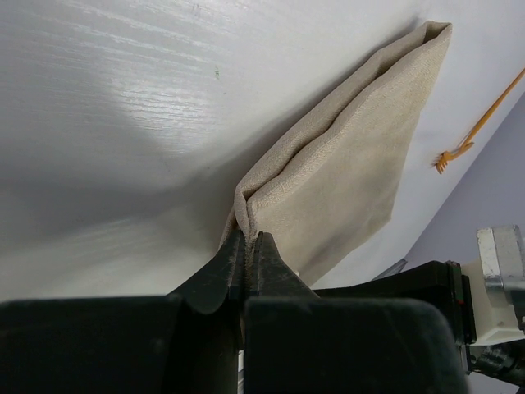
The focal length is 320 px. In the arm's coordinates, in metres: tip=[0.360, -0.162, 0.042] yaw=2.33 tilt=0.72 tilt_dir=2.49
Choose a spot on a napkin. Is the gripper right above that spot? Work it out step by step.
Napkin: pixel (353, 164)
Where the gripper would land: (230, 216)
Offset right in the image ~ 0.115 m
Offset up in the image ~ -0.032 m, ignoring height (the point only appears above the landing spot because of the viewpoint)
Image right, in the arm's axes = (cos(yaw), sin(yaw)) = (cos(2.33), sin(2.33)) = (-0.688, 0.725)
Image up, in the arm's axes = (-sin(yaw), cos(yaw)) = (-0.725, -0.688)
Move = offset right * image right + offset up * image up = 0.115 * (-0.688, 0.725) + (-0.032) * (-0.725, -0.688) = (-0.056, 0.105) m
Target = tip + move = (0.360, -0.162) + (-0.056, 0.105) = (0.304, -0.057) m
Distance to move = sqrt((-0.056)**2 + 0.105**2) = 0.119 m
Lined up (within 0.02 m)? 0.119 >= 0.02, so no
